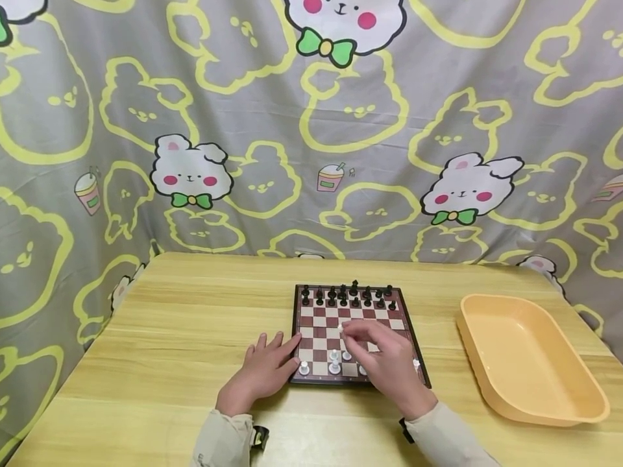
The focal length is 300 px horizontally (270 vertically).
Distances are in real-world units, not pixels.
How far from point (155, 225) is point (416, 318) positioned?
66.6 centimetres

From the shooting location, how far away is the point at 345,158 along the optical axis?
630 mm

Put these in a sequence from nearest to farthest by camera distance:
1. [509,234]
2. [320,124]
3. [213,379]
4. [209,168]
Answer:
[213,379]
[320,124]
[209,168]
[509,234]

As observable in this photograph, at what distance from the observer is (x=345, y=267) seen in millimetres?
793

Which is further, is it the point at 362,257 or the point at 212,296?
the point at 362,257

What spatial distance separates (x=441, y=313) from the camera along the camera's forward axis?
661 mm

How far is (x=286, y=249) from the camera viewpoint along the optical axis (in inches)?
30.93

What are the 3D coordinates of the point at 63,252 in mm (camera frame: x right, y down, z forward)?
(-410, 35, 481)

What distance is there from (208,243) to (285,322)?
1.042ft

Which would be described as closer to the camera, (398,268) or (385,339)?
(385,339)

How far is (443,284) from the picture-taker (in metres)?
0.748

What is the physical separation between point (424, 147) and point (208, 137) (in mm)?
430

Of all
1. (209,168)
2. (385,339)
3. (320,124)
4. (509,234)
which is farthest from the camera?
(509,234)

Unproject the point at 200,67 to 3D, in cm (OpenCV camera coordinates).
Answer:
(-18.6, -30.9, 49.9)

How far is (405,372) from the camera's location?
40.3cm

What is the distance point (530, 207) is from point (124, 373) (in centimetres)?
90.6

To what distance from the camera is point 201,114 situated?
1.845 ft

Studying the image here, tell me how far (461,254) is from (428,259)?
0.078 m

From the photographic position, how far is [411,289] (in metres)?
0.721

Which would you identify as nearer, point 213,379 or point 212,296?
point 213,379

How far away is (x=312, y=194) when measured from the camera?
687 mm

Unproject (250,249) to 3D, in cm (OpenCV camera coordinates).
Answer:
(-16.1, 4.5, 78.4)

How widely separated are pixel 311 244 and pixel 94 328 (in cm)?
50.0
